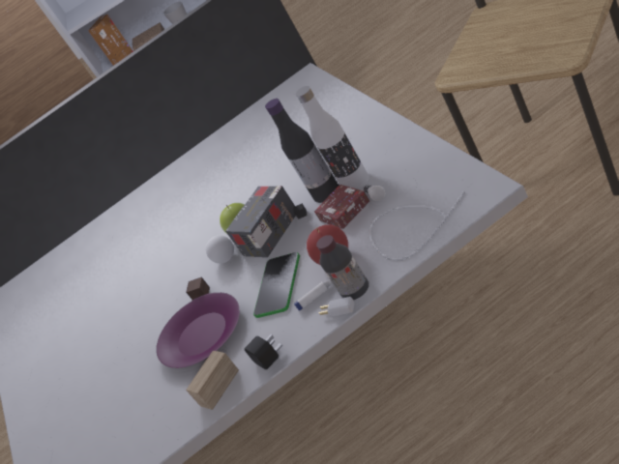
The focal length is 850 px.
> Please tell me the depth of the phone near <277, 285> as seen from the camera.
~156 cm.
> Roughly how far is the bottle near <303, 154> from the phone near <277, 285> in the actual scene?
~26 cm.
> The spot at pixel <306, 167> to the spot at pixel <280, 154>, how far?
~29 cm.
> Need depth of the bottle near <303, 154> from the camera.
~163 cm.
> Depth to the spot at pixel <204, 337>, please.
~156 cm.
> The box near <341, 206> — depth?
~161 cm.
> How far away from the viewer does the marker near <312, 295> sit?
~148 cm.
